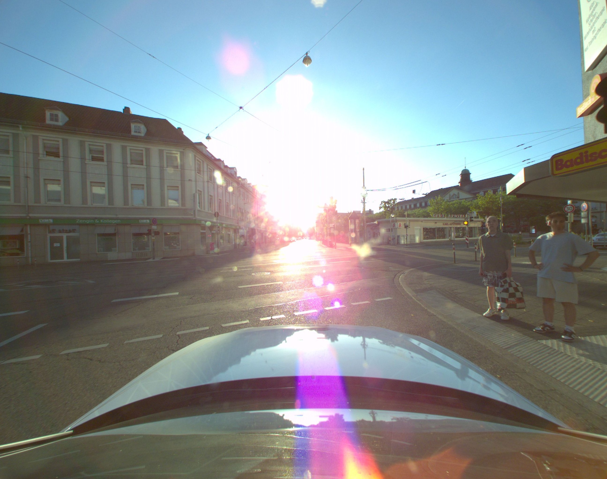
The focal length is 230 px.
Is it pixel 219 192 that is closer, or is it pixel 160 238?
pixel 160 238

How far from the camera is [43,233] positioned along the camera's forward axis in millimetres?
18807

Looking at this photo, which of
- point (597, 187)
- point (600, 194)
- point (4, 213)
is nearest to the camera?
point (597, 187)

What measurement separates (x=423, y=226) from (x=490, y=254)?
3635 cm

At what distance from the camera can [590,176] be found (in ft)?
20.4

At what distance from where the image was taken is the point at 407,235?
34.9 meters

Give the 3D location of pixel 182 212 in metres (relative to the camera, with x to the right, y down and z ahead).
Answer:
(-12.67, -2.55, 22.96)

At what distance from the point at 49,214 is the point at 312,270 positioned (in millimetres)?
23694

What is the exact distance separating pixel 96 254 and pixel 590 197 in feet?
109

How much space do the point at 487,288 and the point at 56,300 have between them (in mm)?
10426

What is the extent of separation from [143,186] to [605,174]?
28.5 m

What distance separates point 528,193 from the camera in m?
8.61

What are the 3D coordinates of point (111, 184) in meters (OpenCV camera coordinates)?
(-17.86, -4.84, 20.67)

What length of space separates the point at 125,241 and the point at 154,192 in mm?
5232

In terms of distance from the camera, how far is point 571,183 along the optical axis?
7023 millimetres

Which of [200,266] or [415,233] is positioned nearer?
[200,266]

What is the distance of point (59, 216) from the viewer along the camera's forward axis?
63.1 feet

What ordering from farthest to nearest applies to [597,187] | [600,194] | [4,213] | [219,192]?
[219,192]
[4,213]
[600,194]
[597,187]

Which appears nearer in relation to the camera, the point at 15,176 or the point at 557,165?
the point at 557,165

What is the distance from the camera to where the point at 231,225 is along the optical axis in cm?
3352

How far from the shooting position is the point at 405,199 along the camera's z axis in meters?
25.8

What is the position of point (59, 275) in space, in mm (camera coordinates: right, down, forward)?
(-12248, 1804, 11183)

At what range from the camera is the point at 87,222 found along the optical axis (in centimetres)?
1963
